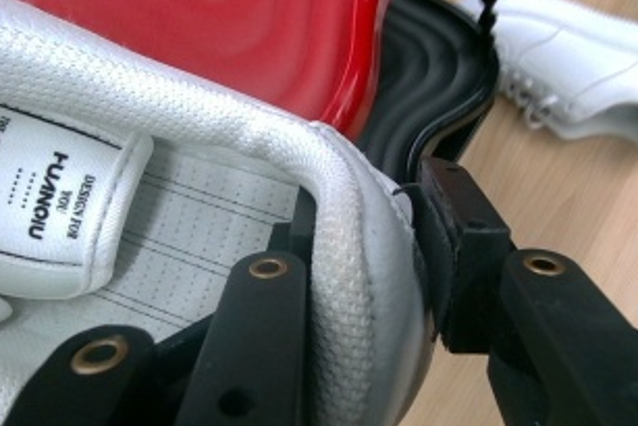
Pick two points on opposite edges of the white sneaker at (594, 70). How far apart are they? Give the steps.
True size ≈ 12.0 cm
Edge pixels: (575, 137), (611, 17)
Size in the image = √((611 - 575)² + (137 - 17)²) = 125 px
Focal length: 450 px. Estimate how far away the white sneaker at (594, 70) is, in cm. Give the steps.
Distance from the camera = focal length × true size / size in the image = 450 × 12.0 / 125 = 43.2 cm
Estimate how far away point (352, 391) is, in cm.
7.4
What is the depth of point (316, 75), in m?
0.223
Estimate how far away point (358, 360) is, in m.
0.075
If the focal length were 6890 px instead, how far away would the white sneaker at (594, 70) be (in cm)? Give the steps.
Distance from the camera = focal length × true size / size in the image = 6890 × 12.0 / 125 = 661.4 cm
